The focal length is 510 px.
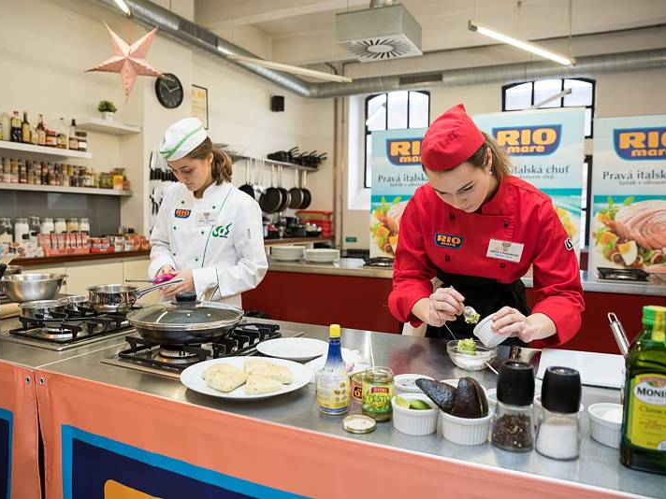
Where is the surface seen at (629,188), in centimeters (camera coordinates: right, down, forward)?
(244, -50, 416)

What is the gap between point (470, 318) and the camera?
140 centimetres

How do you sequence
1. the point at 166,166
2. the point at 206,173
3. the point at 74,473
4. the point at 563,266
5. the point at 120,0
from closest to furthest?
the point at 74,473
the point at 563,266
the point at 206,173
the point at 120,0
the point at 166,166

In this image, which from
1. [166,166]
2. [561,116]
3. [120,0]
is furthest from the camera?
[166,166]

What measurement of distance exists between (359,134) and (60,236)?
6029 mm

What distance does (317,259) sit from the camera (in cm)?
412

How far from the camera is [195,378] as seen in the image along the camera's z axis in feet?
4.04

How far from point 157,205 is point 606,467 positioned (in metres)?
5.44

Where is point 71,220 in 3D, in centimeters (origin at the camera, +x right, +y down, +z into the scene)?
(-257, -29, 497)

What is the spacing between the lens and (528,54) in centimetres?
754

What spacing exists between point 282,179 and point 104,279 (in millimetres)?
4665

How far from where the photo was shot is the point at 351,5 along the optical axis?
6.27 m

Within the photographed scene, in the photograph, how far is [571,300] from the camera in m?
1.56

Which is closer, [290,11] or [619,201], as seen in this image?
[619,201]

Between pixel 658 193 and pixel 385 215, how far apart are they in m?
2.24

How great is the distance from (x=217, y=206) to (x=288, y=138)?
23.0 feet

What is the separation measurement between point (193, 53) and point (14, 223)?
3488mm

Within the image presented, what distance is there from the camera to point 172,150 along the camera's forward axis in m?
2.13

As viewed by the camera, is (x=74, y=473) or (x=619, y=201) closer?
(x=74, y=473)

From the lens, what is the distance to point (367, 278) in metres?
3.78

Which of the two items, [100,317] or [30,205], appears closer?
[100,317]

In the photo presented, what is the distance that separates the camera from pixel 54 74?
16.5ft

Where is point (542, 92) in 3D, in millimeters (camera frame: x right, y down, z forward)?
(3306, -2478, 8014)
